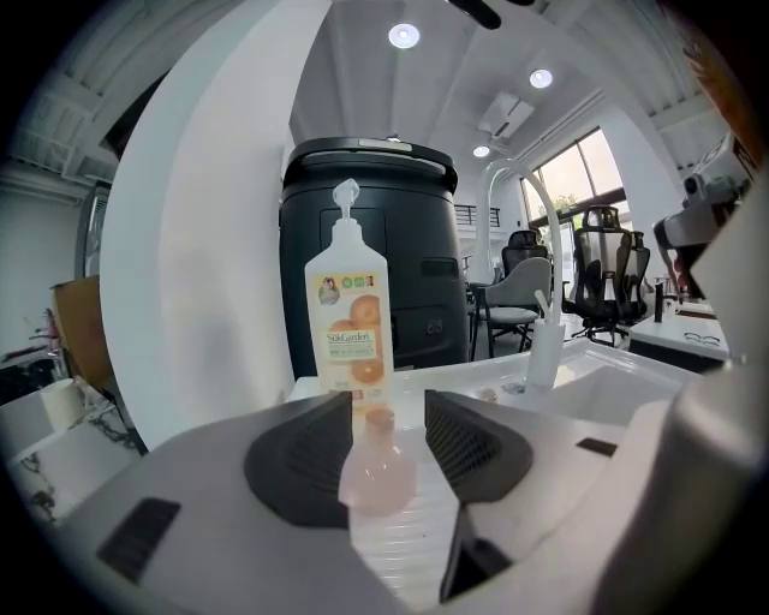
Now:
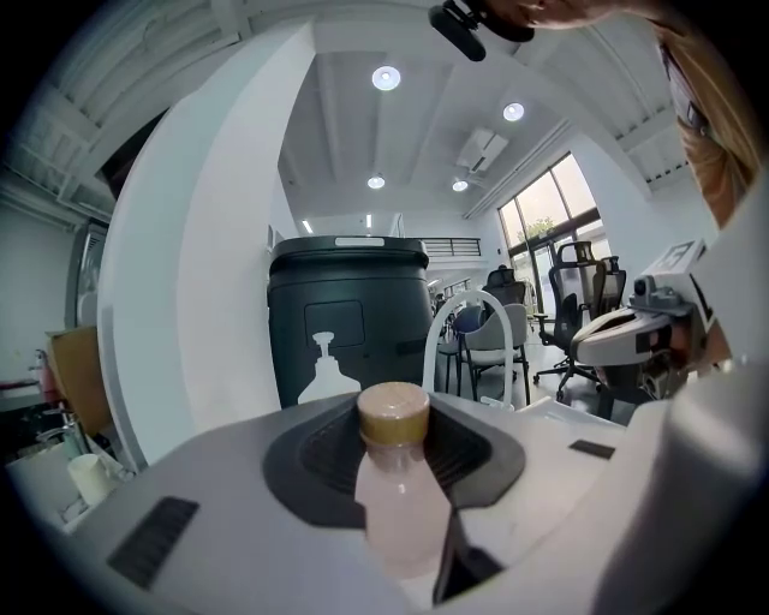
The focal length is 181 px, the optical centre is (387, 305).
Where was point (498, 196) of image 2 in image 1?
[521, 165]
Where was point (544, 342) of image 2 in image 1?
[564, 310]
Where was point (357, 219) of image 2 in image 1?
hidden
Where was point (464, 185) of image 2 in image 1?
[485, 151]
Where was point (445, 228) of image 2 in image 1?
[463, 195]
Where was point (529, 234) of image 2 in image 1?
[551, 209]
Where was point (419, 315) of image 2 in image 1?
[447, 237]
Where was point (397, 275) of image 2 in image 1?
[424, 190]
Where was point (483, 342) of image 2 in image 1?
[504, 298]
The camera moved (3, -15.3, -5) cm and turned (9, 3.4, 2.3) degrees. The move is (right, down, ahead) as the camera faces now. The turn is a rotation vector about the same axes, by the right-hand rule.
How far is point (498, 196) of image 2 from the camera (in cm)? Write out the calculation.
In image 1: (521, 165)
Lens distortion: too large to triangulate
Depth by eye ≈ 476.4 cm
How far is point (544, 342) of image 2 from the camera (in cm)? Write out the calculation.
In image 1: (564, 310)
Lens distortion: too large to triangulate
Depth by eye ≈ 127.9 cm
